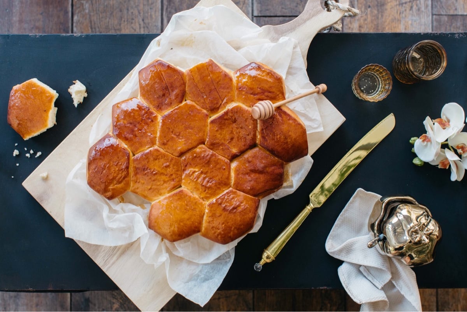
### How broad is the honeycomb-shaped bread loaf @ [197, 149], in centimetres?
Around 29.9 centimetres

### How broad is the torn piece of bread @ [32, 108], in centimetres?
Around 8.8 centimetres

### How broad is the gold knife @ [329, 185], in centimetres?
Around 2.7 centimetres

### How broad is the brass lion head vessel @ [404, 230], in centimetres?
Around 12.4 centimetres

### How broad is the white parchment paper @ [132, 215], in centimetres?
Around 44.5 centimetres

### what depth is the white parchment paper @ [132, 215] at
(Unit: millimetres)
Around 827 millimetres

